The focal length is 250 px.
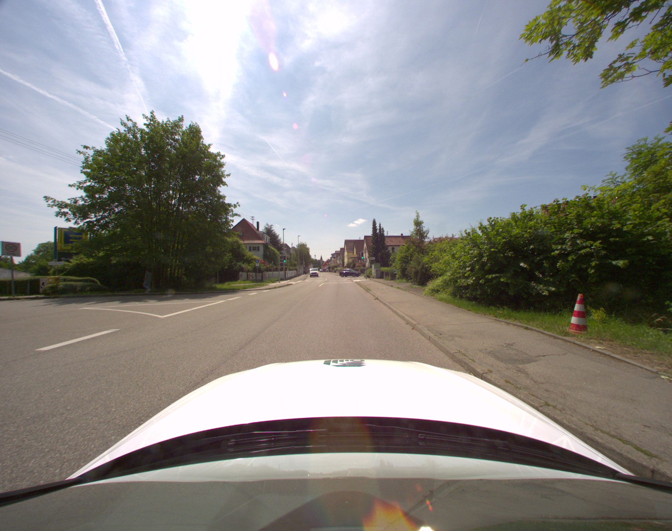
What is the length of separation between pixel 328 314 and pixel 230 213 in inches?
768

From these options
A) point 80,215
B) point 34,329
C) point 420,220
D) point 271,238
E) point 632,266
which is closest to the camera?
point 632,266

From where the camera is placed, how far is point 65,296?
49.6ft

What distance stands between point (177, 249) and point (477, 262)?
966 inches

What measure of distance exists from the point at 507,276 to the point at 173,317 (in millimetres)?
10522

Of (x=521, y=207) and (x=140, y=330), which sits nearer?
(x=140, y=330)

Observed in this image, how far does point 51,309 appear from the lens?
35.2ft

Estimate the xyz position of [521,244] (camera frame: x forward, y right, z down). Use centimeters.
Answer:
(763, 548, -60)

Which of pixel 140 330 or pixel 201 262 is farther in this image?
pixel 201 262

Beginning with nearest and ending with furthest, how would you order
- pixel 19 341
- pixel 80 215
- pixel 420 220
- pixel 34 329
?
pixel 19 341 < pixel 34 329 < pixel 80 215 < pixel 420 220

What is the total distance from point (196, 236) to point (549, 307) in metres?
25.0

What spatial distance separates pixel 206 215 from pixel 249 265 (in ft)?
79.3

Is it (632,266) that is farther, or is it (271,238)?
(271,238)

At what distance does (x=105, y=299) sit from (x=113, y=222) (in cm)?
991

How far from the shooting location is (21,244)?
16.1 m

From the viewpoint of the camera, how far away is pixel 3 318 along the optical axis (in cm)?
886

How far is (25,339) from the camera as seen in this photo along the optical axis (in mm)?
5889

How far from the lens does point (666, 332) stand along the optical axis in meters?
4.74

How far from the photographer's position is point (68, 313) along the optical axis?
31.0ft

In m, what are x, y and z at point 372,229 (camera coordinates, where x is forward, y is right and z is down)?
(59.41, 7.63, -7.98)

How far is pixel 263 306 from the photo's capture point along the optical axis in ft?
34.6

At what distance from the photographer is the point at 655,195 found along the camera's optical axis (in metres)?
8.12

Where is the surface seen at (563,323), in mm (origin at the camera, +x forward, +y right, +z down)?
(4693, 4161, 1104)
